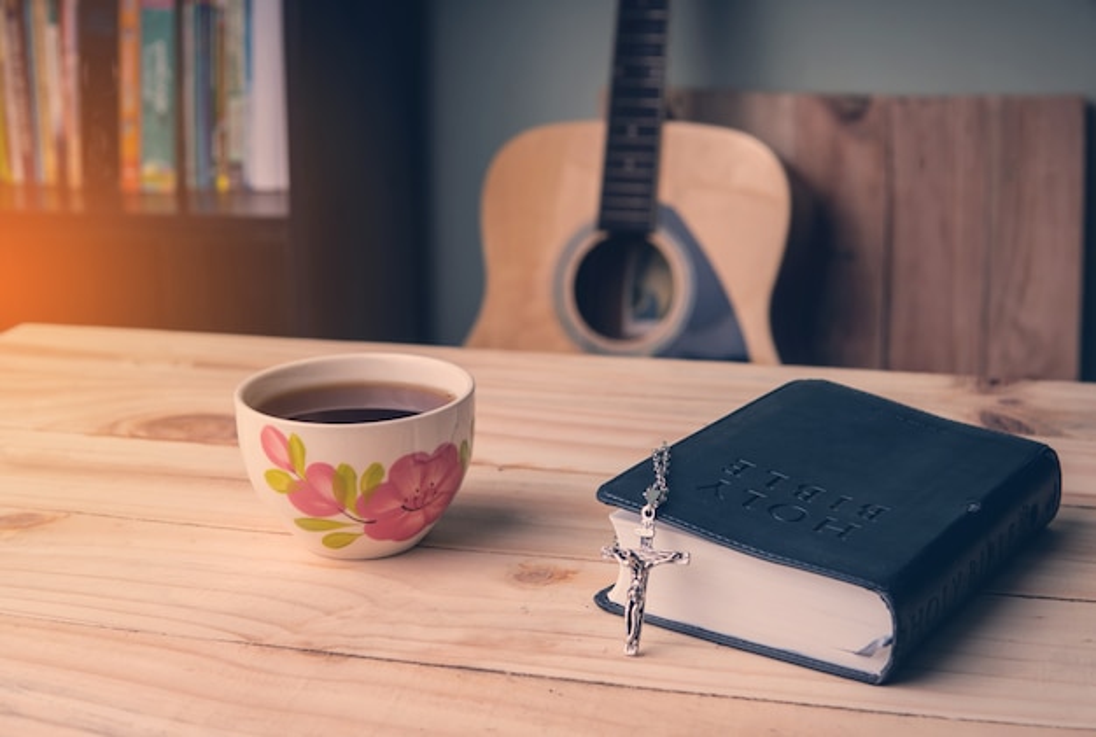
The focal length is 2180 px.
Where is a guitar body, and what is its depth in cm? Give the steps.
Pixel: (685, 237)
Opposite edges: (485, 247), (783, 240)
Size in pixels = √((783 − 485)² + (247 − 240)²) = 298 px
Real size ≈ 28.0 cm
Distance = focal length × real size ÷ size in pixels = 2180 × 28.0 ÷ 298 = 204.8 cm
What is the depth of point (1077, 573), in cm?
100.3
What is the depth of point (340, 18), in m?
2.13
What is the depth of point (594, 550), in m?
1.03
